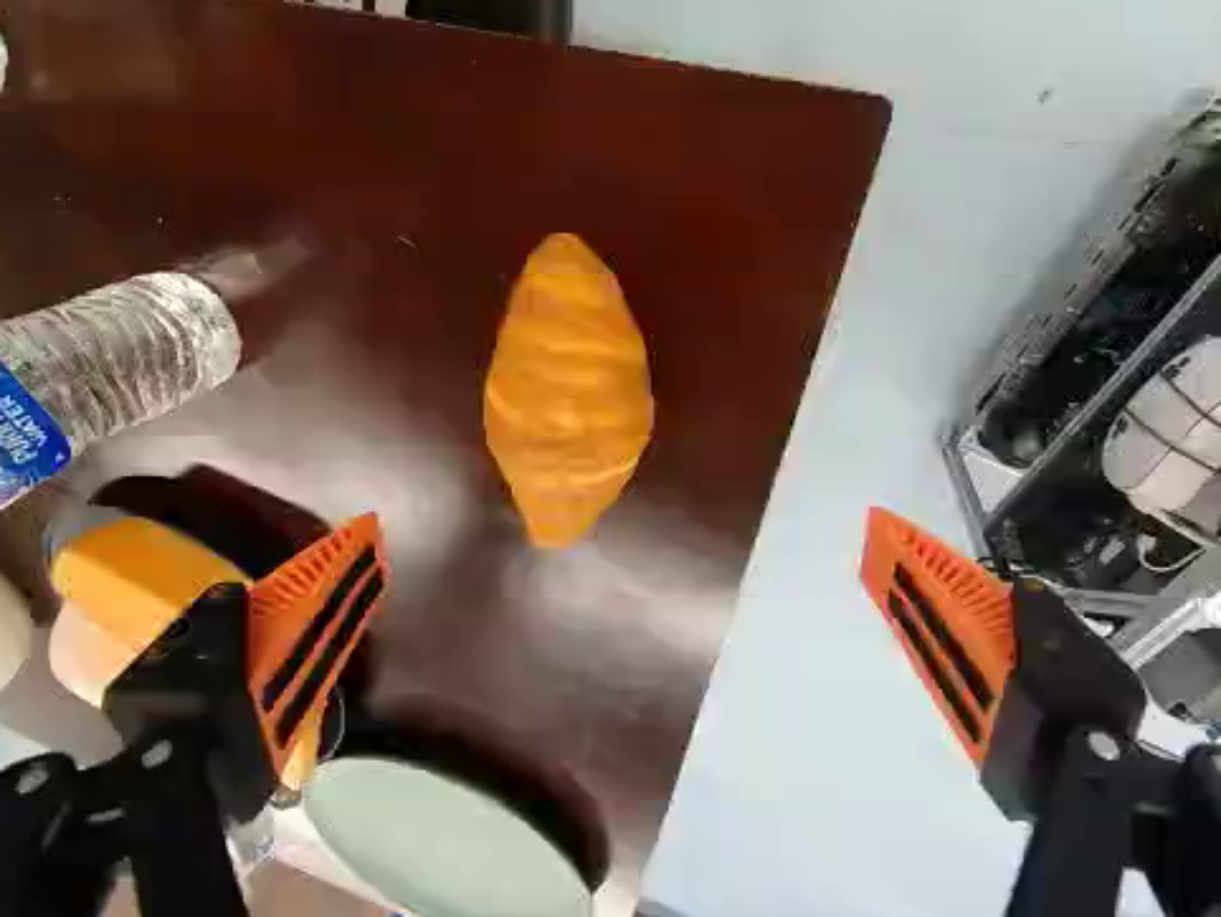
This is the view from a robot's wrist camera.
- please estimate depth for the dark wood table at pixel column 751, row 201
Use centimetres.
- Maybe 22.0 centimetres.
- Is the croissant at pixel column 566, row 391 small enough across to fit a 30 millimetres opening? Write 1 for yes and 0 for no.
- 0
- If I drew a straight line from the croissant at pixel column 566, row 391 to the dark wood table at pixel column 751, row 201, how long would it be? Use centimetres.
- Roughly 9.7 centimetres.
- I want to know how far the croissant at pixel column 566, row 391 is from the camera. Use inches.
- About 9.0 inches from the camera.
